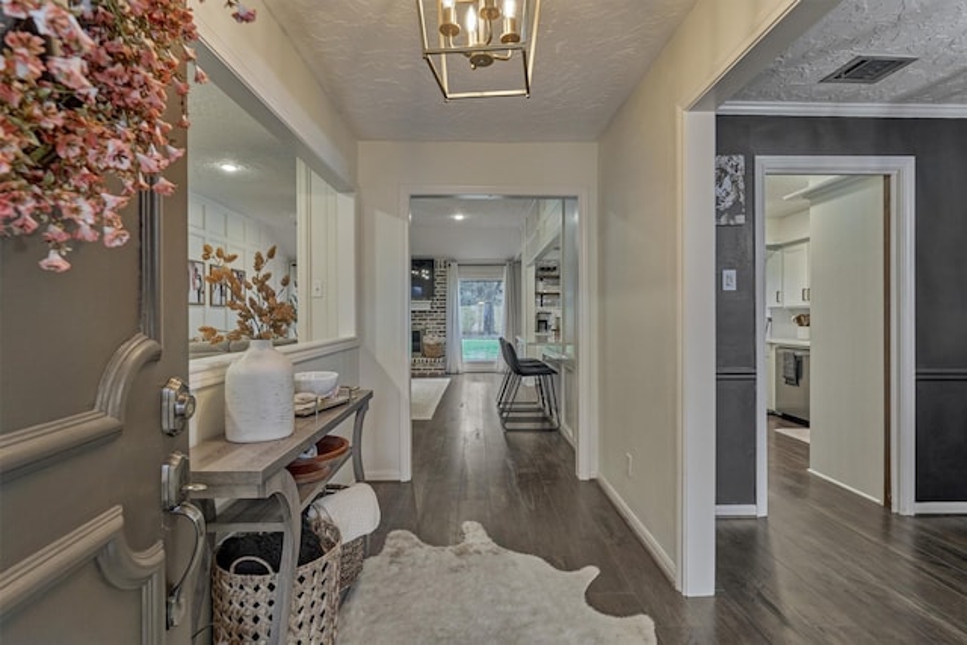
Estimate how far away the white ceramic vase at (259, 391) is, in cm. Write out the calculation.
Opposite edges: (259, 339), (259, 442)
Actual span ≈ 29.8 cm
Span in pixels = 442 - 339 = 103 px
Focal length ≈ 470 px
Depth = focal length × actual span / span in pixels = 470 × 29.8 / 103 = 136.0 cm
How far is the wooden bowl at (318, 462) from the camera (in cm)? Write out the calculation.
Opposite edges: (295, 481), (347, 439)
Actual span ≈ 23.7 cm
Span in pixels = √((347 - 295)² + (481 - 439)²) = 67 px
Depth = focal length × actual span / span in pixels = 470 × 23.7 / 67 = 166.3 cm
